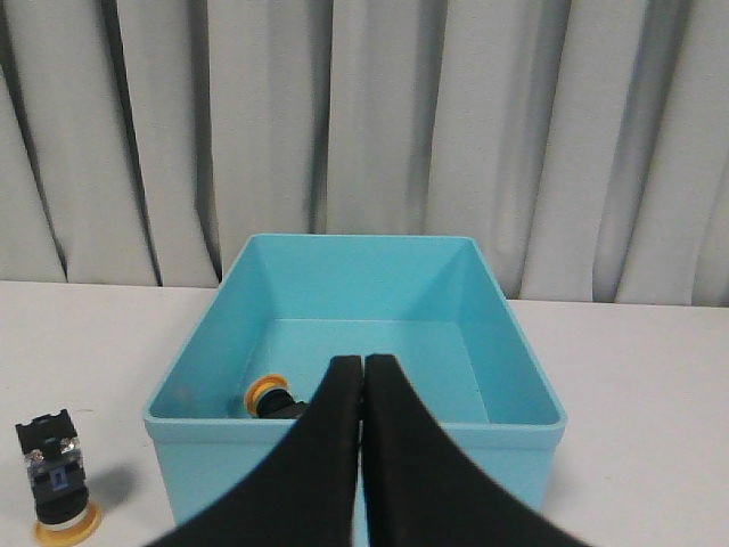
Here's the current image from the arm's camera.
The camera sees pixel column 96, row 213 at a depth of 66 cm.
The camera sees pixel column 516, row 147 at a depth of 61 cm.
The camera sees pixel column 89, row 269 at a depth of 70 cm.
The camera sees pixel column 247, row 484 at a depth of 7 cm.
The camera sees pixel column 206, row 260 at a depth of 68 cm.
